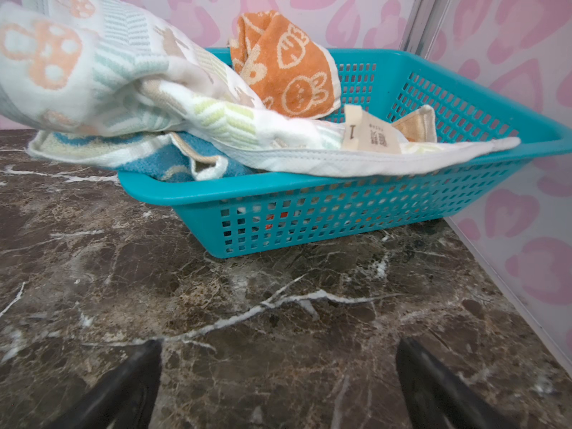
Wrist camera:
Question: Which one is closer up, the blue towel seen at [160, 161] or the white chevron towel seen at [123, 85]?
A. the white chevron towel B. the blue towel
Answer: A. the white chevron towel

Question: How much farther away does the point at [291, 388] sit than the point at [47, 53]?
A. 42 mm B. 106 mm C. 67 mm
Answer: C. 67 mm

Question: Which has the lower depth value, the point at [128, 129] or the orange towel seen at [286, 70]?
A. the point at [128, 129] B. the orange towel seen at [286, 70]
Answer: A. the point at [128, 129]

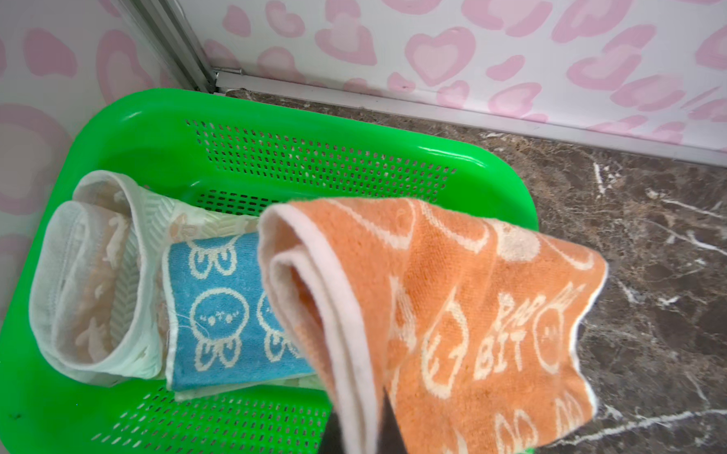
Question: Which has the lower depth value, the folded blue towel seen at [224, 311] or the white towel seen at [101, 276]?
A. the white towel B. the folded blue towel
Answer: A. the white towel

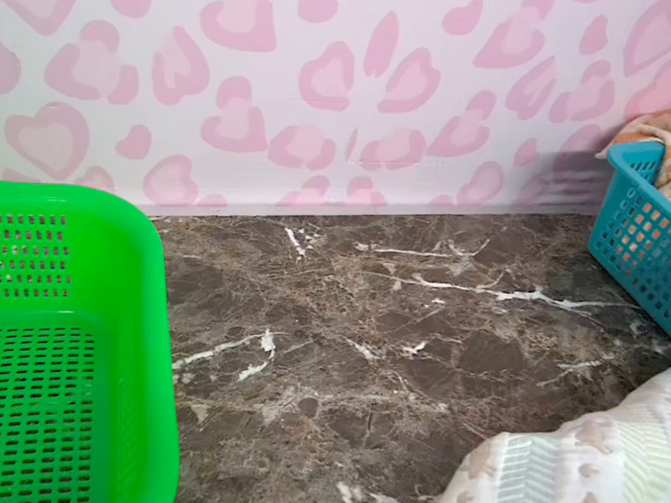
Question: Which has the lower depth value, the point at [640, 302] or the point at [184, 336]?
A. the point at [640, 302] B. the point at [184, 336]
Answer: B. the point at [184, 336]

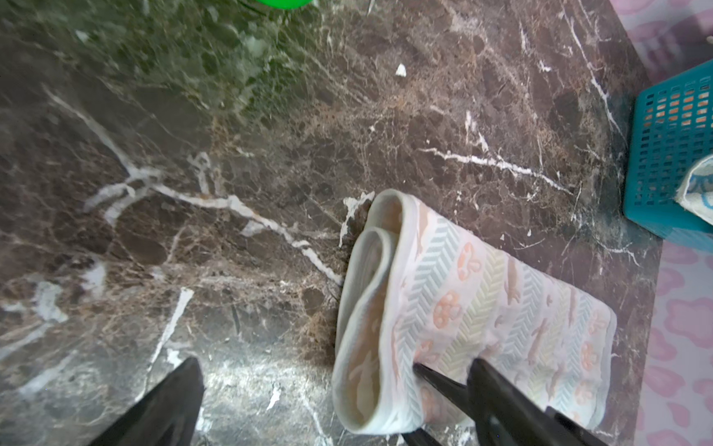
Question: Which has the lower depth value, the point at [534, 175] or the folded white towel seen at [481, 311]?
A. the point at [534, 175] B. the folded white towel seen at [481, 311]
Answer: B. the folded white towel seen at [481, 311]

